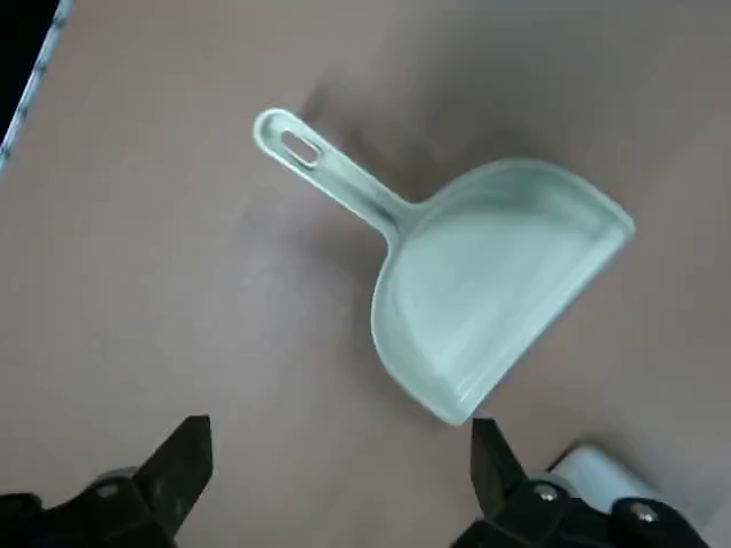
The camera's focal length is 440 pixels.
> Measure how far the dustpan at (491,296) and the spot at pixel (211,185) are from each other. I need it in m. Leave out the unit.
0.268
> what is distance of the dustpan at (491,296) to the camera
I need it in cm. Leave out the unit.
40.3
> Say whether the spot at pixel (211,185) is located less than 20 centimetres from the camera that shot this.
No.
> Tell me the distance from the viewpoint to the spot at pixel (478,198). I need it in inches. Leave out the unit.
15.2
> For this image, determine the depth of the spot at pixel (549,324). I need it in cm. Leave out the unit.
40.9
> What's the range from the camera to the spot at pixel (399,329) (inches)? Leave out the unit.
16.2
